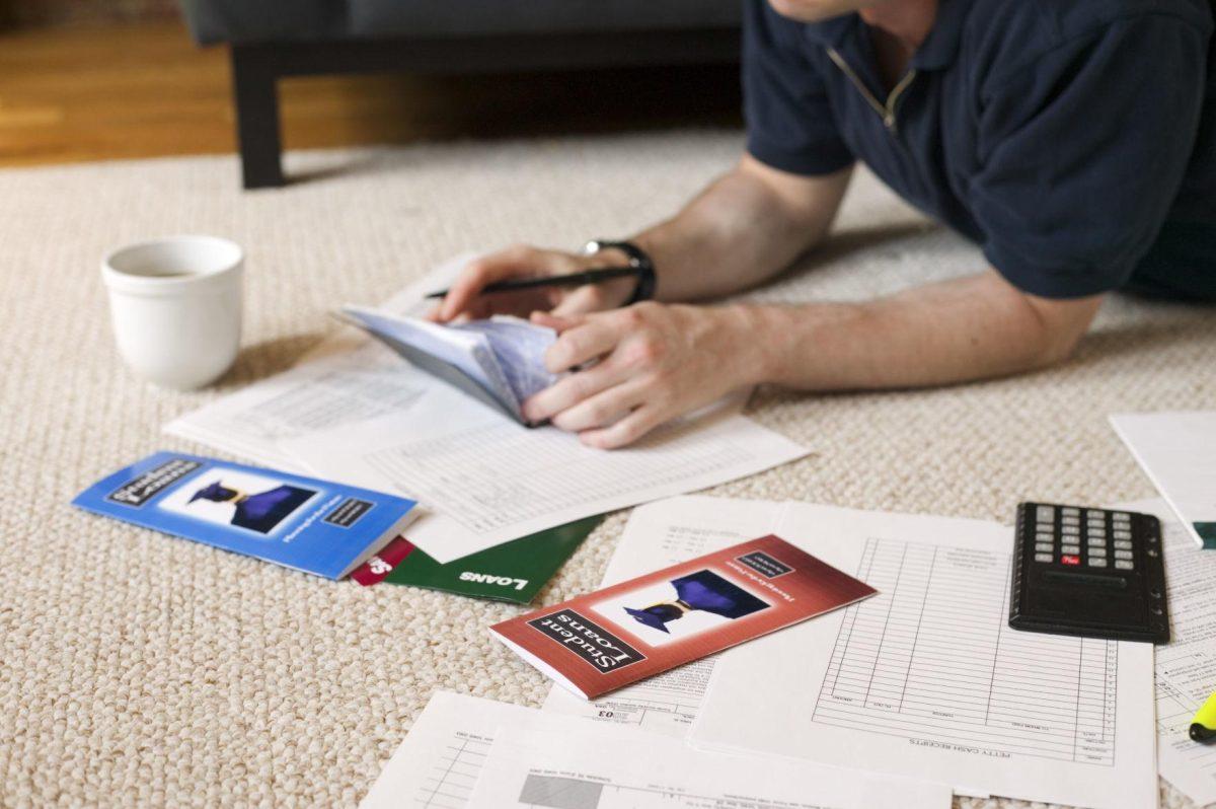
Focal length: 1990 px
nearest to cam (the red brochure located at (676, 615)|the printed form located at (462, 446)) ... red brochure
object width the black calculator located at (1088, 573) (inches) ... 3
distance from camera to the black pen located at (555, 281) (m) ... 1.21
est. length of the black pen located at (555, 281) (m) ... 0.13
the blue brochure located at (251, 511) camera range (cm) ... 104
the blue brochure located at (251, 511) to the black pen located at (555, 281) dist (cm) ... 26
